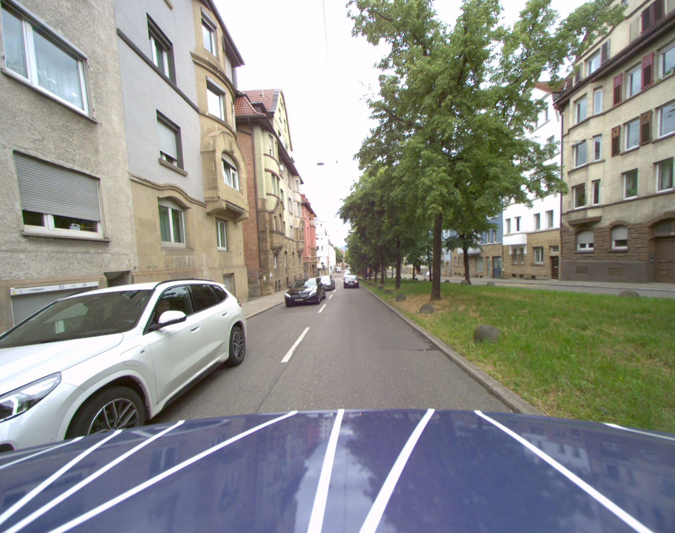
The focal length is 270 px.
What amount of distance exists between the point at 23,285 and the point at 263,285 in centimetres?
1681

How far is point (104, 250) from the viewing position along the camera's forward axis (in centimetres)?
744

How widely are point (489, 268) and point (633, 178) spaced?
17.7 m

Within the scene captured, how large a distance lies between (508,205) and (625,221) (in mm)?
11225

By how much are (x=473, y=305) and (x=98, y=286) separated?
9865mm

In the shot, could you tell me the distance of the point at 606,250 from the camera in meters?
18.2

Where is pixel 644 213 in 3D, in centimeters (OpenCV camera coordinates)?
(1842, -317, 1585)

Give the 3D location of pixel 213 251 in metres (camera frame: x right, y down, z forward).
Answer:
(-6.19, -0.75, 13.45)

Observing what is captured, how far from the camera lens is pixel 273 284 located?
23162 millimetres

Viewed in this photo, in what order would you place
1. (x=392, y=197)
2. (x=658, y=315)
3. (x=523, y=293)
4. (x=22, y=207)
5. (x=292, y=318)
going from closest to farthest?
(x=658, y=315) → (x=22, y=207) → (x=523, y=293) → (x=292, y=318) → (x=392, y=197)

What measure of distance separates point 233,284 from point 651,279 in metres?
23.5

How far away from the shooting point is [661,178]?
1501 cm

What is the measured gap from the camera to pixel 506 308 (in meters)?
5.81

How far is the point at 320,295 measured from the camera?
1491 cm

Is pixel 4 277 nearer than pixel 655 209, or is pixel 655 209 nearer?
pixel 4 277

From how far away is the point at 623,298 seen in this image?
589 centimetres

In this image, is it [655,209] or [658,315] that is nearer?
[658,315]

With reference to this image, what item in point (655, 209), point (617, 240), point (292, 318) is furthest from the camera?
point (617, 240)

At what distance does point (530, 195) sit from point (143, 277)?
30960mm

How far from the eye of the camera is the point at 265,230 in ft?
72.5

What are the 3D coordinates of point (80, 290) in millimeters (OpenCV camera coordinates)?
(-6308, 609, 6608)

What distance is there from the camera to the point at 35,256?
5.84 metres

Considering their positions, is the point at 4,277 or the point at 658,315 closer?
the point at 658,315
